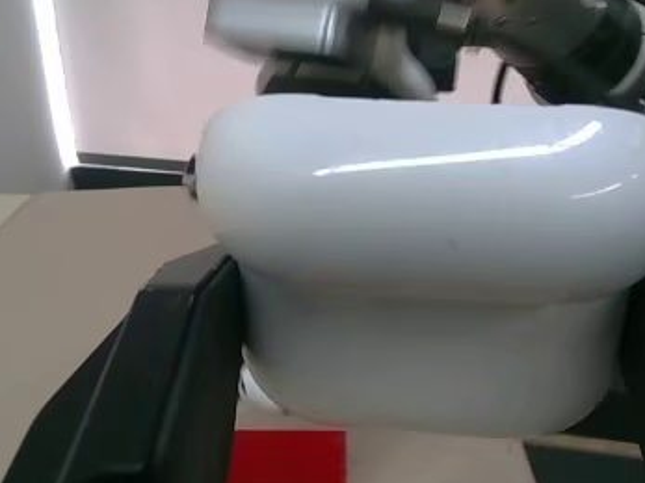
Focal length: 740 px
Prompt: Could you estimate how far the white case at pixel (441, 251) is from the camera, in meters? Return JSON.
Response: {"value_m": 0.077}

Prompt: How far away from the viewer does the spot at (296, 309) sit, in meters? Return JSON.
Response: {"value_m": 0.093}

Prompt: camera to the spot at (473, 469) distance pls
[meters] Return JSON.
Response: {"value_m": 0.338}

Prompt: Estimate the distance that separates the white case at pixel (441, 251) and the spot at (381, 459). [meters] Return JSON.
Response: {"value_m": 0.289}

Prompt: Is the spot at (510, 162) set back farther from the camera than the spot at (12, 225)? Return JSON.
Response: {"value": false}

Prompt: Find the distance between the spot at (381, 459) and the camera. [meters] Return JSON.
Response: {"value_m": 0.347}

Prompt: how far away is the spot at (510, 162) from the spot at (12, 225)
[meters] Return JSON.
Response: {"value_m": 0.655}

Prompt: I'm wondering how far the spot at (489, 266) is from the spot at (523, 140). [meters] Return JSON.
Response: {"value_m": 0.014}

